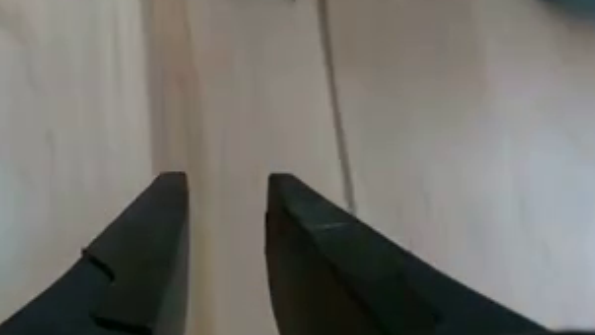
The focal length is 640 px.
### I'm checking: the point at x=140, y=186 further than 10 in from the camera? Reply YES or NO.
NO

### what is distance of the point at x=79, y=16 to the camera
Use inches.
about 5.5 in

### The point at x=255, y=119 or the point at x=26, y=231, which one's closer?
the point at x=26, y=231

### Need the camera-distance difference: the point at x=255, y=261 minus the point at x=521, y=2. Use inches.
about -1.4 in

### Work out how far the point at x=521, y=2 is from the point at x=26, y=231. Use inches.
about 5.4 in

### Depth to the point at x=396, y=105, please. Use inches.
about 6.4 in

